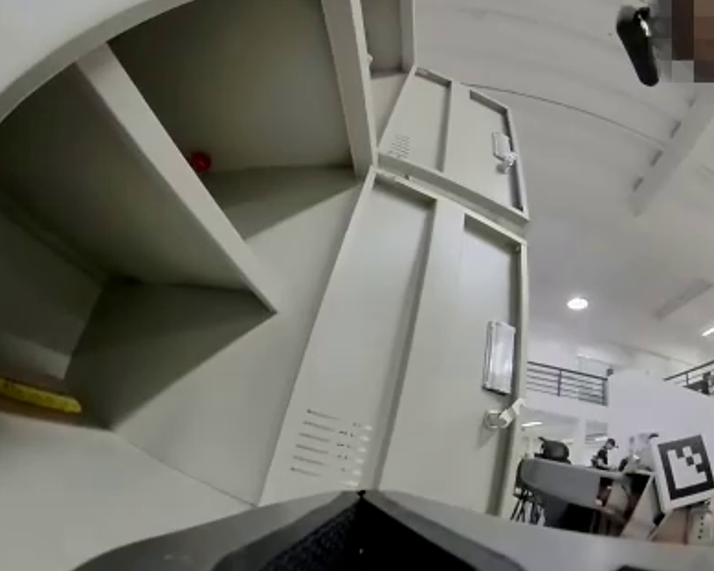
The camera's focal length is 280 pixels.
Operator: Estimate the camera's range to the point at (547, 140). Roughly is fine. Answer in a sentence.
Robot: I'd say 156 centimetres.
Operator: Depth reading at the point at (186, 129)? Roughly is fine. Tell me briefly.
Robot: 40 centimetres or so.
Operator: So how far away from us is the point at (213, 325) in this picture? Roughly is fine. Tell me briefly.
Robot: 30 centimetres from the camera.
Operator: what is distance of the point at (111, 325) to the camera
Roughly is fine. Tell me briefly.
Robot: 33 centimetres or so.
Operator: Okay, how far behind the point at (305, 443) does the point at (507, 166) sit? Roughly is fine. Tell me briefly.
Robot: 26 centimetres more distance.
